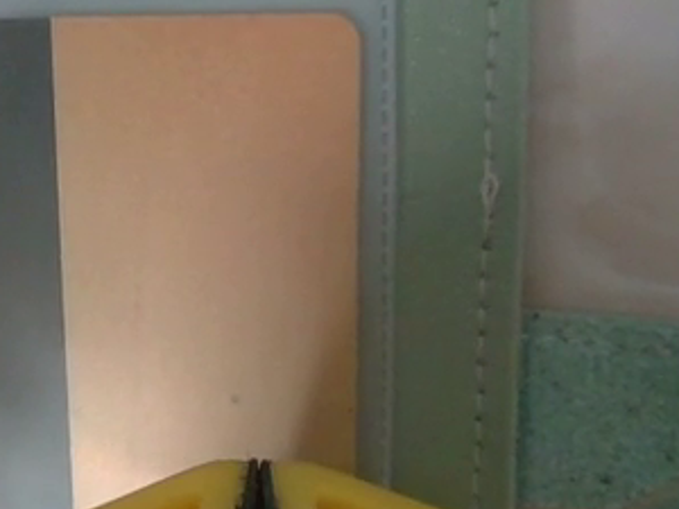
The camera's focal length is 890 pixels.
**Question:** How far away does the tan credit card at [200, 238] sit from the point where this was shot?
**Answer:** That's 10.2 centimeters.

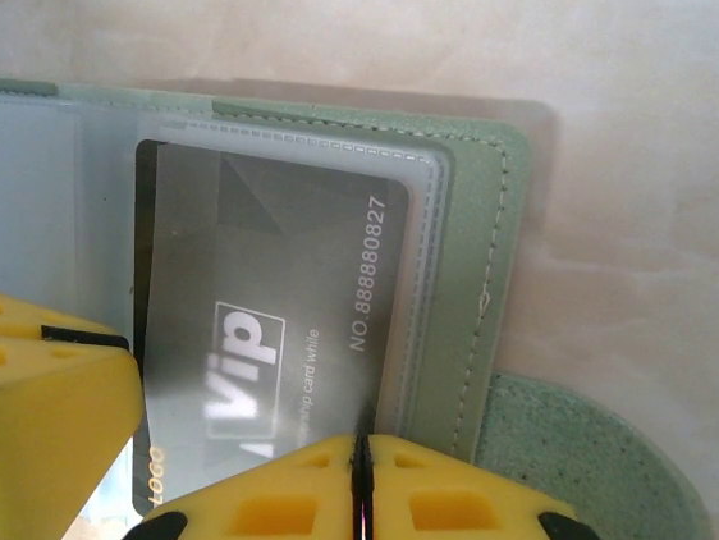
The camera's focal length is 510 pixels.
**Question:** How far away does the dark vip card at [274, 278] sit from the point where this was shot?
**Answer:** That's 9.3 centimeters.

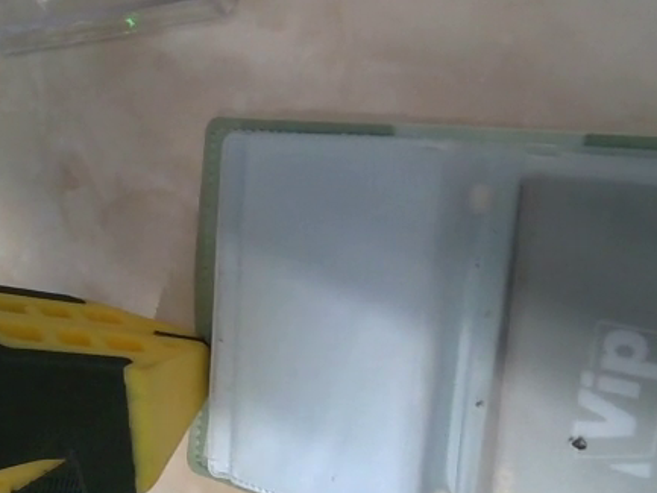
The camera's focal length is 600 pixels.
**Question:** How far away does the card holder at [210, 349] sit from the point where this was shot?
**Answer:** That's 17.3 centimeters.

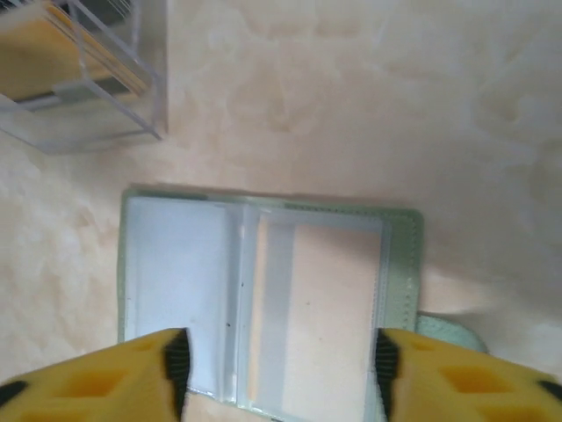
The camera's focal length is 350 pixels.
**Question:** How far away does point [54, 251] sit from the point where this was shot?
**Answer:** That's 22.9 centimeters.

